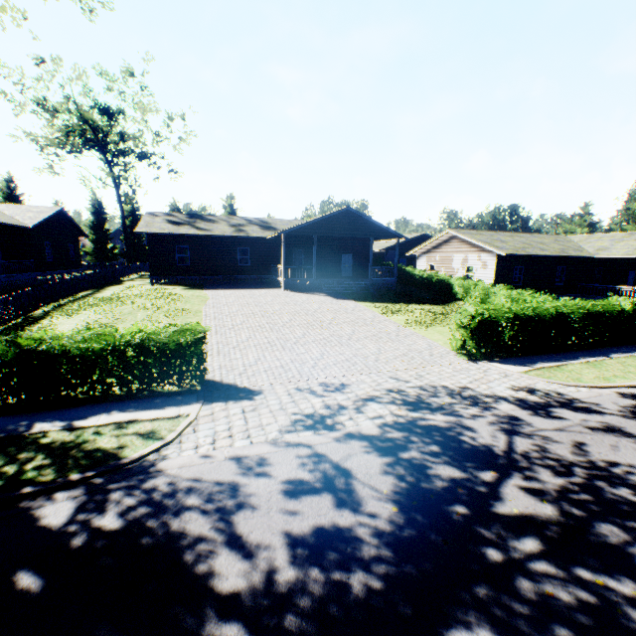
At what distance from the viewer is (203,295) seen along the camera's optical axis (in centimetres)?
2172

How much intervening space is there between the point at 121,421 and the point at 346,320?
39.3ft

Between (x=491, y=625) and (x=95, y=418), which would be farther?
(x=95, y=418)

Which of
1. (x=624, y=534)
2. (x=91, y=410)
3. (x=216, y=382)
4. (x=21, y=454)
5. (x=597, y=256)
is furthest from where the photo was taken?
(x=597, y=256)

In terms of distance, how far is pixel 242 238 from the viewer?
28.0 meters

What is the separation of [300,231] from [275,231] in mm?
5573

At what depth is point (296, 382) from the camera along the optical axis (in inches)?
395

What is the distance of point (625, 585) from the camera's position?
3.85 m

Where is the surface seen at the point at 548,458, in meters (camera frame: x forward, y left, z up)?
(6.31, -4.56, -2.79)

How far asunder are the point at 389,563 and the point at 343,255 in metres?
28.9

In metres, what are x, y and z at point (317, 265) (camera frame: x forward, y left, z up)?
(30.62, 0.05, 5.02)

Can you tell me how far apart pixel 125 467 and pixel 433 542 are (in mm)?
5329

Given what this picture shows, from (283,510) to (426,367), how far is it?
8.22m

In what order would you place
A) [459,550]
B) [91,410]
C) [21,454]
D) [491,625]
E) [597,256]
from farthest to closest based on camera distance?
[597,256] > [91,410] > [21,454] > [459,550] > [491,625]

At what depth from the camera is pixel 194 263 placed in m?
27.0

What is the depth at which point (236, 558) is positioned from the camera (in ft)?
13.4

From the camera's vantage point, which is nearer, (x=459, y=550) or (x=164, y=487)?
(x=459, y=550)

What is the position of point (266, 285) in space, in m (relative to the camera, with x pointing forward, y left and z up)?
(26.88, 4.33, 2.73)

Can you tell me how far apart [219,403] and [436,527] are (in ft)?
18.8

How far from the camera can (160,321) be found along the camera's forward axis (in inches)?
621

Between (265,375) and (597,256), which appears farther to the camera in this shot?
(597,256)

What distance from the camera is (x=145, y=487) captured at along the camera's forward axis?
533cm

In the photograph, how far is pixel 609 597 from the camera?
371 centimetres
